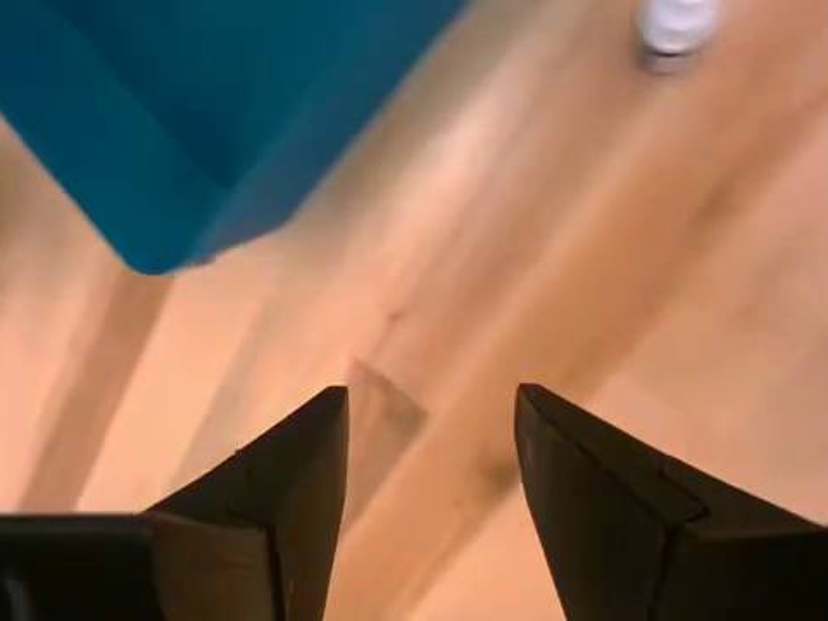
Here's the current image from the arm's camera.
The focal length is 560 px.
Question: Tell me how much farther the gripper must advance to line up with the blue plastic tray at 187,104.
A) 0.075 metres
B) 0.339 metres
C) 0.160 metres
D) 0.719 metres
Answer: C

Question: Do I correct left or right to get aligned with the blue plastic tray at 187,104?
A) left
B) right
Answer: A

